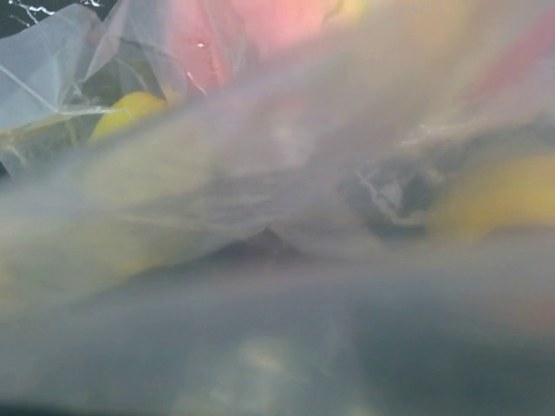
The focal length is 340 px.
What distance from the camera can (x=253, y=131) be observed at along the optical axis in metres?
0.12

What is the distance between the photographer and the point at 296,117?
0.401ft

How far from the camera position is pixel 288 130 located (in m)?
0.12
